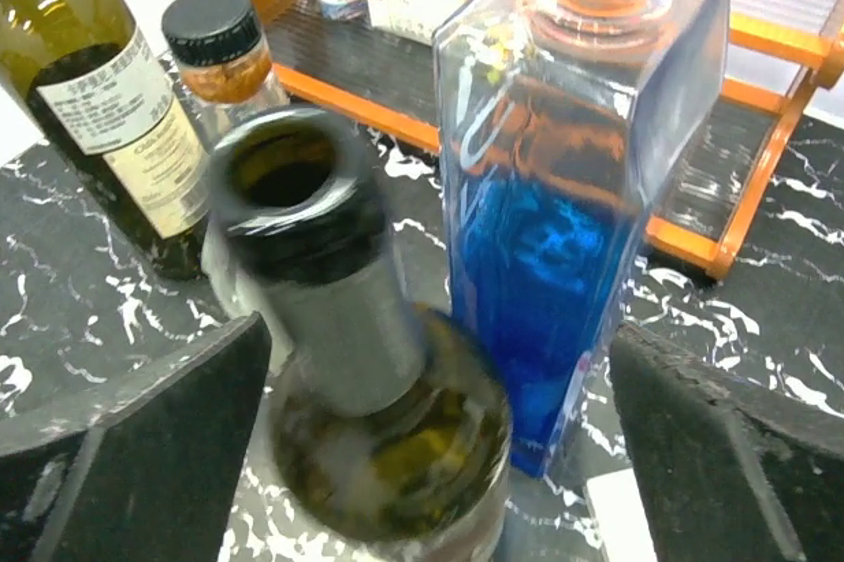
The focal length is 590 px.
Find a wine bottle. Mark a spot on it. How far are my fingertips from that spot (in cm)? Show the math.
Where the fingertips would meet: at (434, 333), depth ≈ 14.9 cm
Wine bottle: at (60, 45), depth ≈ 28.0 cm
Forward = object depth − fingertip depth = 28.0 − 14.9 = 13.1 cm
Right of the fingertips ≈ -18.1 cm
Down from the fingertips ≈ -12.2 cm
Total distance = √(forward² + right² + down²) = √(13.1² + (-18.1)² + (-12.2)²) = 25.5 cm
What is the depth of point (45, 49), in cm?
27.8
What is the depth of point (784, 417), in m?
0.087
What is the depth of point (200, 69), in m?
0.179
